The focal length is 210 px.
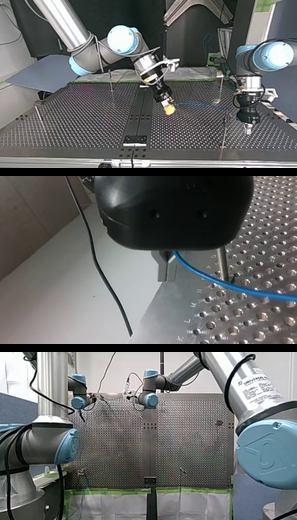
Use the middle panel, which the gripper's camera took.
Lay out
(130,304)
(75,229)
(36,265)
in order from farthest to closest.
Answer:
(75,229), (36,265), (130,304)

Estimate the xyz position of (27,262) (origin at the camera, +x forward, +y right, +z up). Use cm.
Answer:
(213.1, -123.5, 4.2)

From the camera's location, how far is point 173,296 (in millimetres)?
240

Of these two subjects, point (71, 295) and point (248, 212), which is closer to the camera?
point (248, 212)

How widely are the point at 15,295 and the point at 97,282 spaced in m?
0.75

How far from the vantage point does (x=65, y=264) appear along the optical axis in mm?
1834

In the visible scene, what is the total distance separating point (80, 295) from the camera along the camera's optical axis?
1.44 meters

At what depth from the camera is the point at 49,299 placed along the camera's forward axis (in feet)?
4.99

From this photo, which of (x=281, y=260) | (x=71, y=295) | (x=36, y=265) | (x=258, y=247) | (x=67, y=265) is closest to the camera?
(x=281, y=260)

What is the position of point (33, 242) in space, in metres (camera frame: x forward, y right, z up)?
(2.241, -1.233, 0.250)

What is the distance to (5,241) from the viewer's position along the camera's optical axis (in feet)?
6.63

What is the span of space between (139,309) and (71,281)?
70.9cm

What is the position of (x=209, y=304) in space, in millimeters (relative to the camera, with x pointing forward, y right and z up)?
(216, 59, -39)

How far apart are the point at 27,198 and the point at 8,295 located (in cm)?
100.4

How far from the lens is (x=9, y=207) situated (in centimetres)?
201.1

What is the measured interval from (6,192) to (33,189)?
0.881 feet

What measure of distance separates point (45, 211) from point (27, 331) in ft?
4.73

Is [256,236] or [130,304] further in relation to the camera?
[130,304]

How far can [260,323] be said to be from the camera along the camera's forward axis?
185 mm

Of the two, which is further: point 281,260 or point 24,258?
point 24,258

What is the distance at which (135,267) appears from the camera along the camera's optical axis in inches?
57.57

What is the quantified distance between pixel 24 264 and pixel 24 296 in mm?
580

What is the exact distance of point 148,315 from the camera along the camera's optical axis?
0.755 feet
